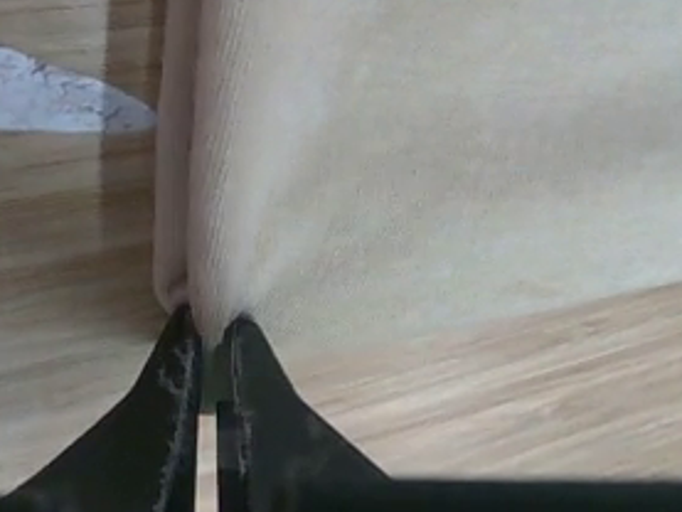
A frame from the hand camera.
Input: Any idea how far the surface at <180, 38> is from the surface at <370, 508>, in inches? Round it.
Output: 4 inches.
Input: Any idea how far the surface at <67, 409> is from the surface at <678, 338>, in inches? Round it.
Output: 6 inches.
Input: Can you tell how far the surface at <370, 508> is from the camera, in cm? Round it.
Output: 3 centimeters.
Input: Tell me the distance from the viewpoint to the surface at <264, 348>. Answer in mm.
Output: 133 millimeters.
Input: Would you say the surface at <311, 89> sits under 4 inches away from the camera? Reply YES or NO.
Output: NO.
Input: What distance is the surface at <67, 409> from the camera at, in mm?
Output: 147 millimeters.
